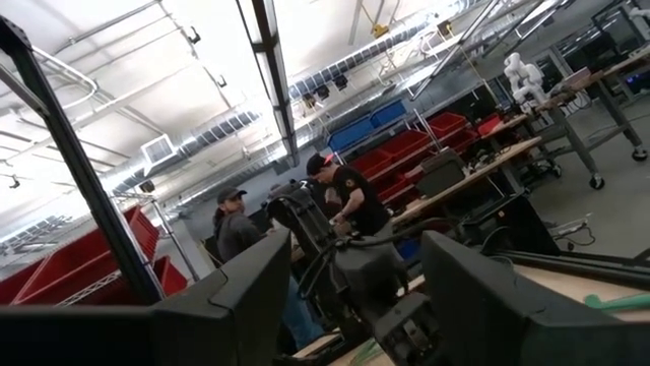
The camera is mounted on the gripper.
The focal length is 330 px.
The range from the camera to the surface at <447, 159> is 3.31 metres.
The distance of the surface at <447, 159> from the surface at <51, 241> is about 4.22 metres.
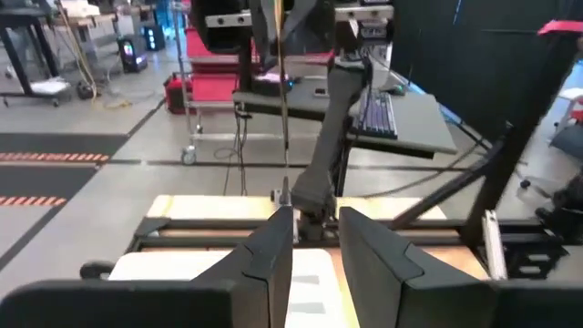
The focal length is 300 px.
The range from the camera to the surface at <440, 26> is 3.58 metres.
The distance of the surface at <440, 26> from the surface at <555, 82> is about 3.74 metres.
